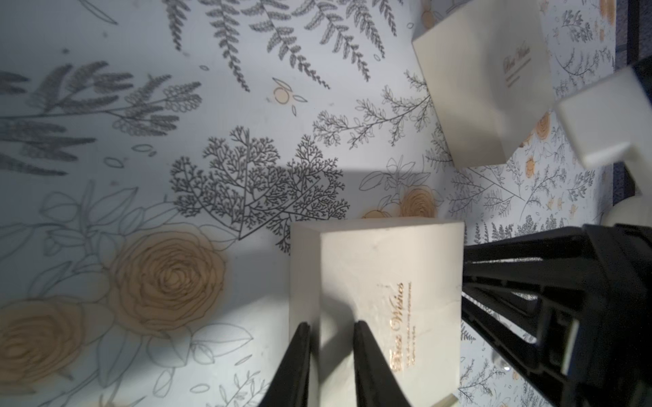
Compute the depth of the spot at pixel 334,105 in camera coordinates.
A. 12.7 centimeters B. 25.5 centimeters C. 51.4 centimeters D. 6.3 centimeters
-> A. 12.7 centimeters
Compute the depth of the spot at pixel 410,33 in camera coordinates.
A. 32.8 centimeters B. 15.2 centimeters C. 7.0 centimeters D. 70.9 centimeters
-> B. 15.2 centimeters
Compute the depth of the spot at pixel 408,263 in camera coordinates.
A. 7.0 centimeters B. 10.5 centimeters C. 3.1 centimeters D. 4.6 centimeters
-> B. 10.5 centimeters
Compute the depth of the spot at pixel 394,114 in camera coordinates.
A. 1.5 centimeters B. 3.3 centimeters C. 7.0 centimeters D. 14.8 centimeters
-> D. 14.8 centimeters
